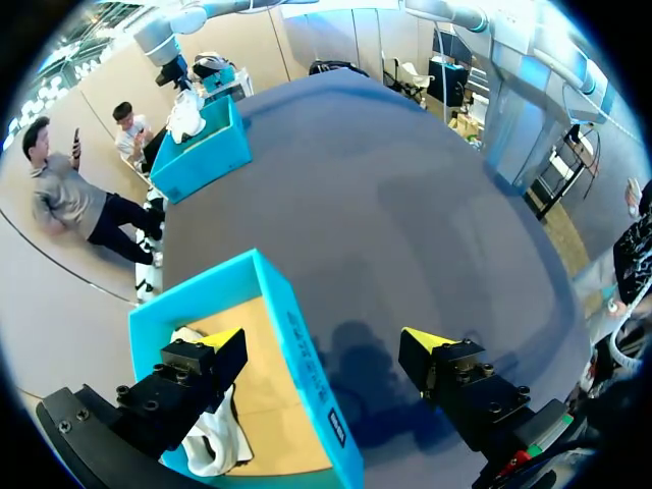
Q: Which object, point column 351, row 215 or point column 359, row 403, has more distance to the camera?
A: point column 351, row 215
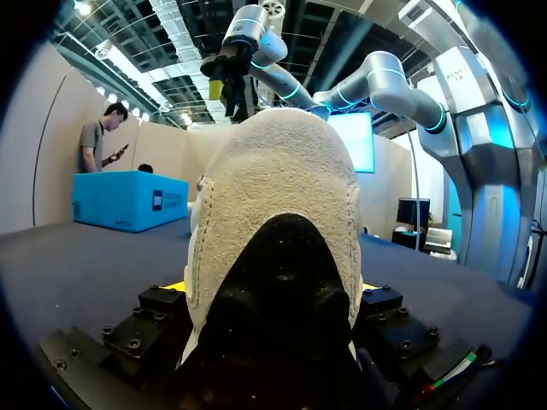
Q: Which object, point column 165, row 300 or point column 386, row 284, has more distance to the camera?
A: point column 386, row 284
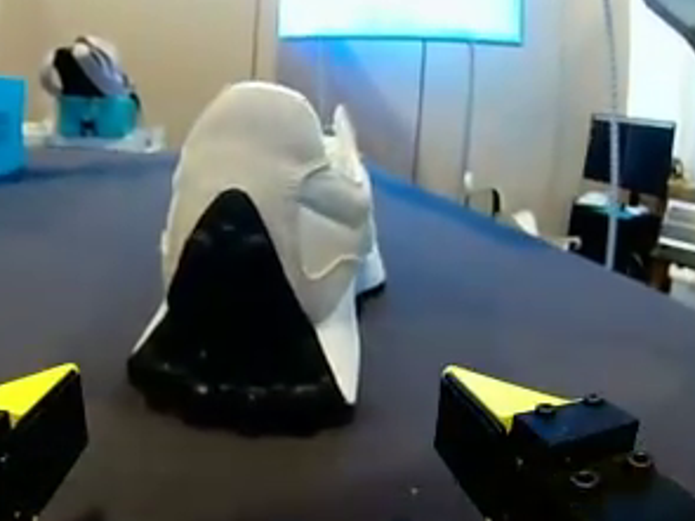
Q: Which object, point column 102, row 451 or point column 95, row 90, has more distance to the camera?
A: point column 95, row 90
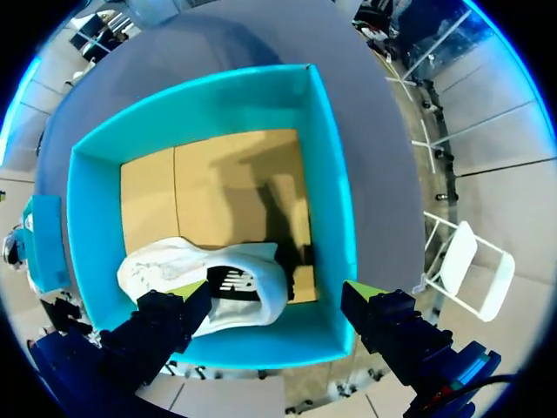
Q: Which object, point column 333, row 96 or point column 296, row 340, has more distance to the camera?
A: point column 333, row 96
